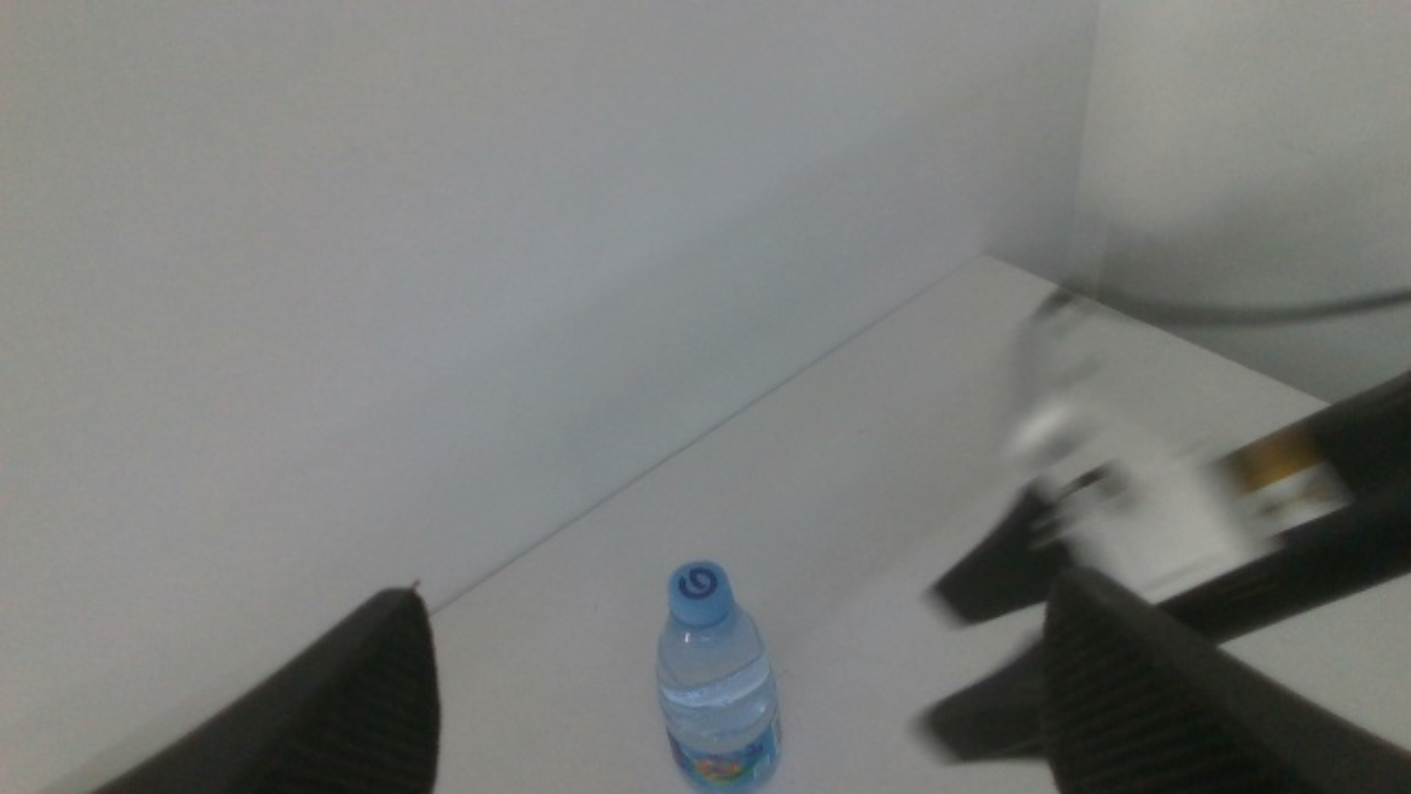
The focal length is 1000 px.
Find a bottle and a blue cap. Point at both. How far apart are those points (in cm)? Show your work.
Bottle: pixel (717, 693), depth: about 51.1 cm
Blue cap: pixel (697, 587), depth: about 50.2 cm
Offset in the image plane: about 5.7 cm
Depth offset = 51.1 - 50.2 = 0.9 cm
Total distance = sqrt(offset in the image plane^2 + depth offset^2) = sqrt(5.7^2 + 0.9^2) = 5.8 cm
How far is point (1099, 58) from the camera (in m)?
0.928
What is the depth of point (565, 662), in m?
0.676
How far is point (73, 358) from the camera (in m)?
0.482
